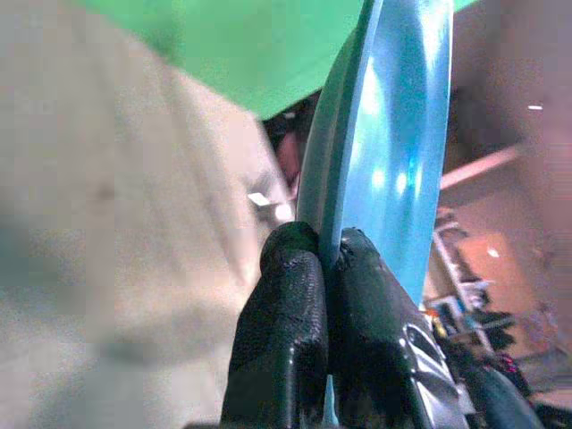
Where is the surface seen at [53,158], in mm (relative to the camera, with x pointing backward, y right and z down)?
(-185, -121, -29)

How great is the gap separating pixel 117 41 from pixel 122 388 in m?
0.24

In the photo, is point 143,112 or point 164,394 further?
point 143,112

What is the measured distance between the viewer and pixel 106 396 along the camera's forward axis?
0.521 ft

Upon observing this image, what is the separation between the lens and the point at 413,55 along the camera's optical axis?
19.3cm

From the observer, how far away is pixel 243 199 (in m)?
0.38

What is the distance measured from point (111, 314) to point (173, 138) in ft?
0.54

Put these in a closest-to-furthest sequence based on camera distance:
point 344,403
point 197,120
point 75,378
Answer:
point 344,403 → point 75,378 → point 197,120

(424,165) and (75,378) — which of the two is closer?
(75,378)

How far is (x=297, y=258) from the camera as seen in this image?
0.234 feet

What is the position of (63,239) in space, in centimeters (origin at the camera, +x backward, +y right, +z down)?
(-17.1, -10.8, 1.1)

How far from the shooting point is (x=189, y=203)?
283mm

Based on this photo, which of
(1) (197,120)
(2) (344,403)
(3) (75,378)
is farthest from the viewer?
(1) (197,120)

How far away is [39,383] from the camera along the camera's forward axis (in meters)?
0.14

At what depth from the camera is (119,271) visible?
0.636ft

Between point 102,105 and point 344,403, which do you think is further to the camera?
point 102,105

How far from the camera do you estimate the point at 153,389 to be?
0.599 ft

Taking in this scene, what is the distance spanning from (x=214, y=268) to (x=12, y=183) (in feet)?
0.48

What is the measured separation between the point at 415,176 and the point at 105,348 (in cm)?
19.8

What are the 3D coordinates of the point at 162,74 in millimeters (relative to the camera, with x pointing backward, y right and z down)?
(-322, -114, -125)

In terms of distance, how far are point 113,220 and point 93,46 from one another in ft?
0.43

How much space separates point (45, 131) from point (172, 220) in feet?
0.31

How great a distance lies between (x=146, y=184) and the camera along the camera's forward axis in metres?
0.24
